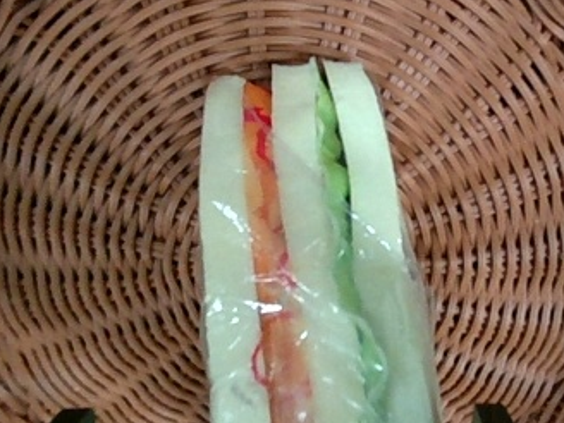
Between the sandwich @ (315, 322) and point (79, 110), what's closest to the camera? The sandwich @ (315, 322) is closest.
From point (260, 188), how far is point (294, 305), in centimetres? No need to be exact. About 3 centimetres, straight-line.
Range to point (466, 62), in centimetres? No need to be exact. The camera is 19 centimetres from point (466, 62).
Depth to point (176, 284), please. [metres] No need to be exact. Its depth is about 0.23 metres.
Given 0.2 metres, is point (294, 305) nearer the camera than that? yes
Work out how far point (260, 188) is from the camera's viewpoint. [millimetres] It's roughly 171 millimetres from the lens.
